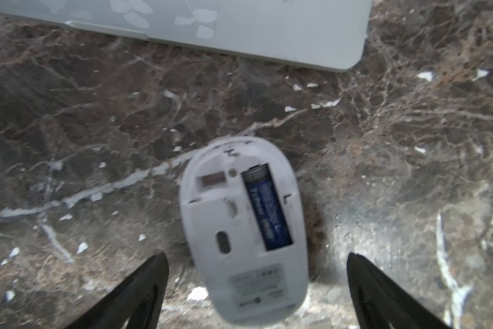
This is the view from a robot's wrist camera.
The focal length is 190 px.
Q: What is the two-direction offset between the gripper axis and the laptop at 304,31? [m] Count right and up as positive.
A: (0.028, 0.100)
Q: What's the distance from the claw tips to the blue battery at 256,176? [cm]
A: 4.2
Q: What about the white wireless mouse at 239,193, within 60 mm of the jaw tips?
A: yes
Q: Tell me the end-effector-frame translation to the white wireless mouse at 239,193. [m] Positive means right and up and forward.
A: (-0.008, 0.033, 0.011)
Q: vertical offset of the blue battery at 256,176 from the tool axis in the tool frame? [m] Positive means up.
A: 0.039
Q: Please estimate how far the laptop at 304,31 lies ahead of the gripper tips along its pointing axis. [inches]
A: 2.7
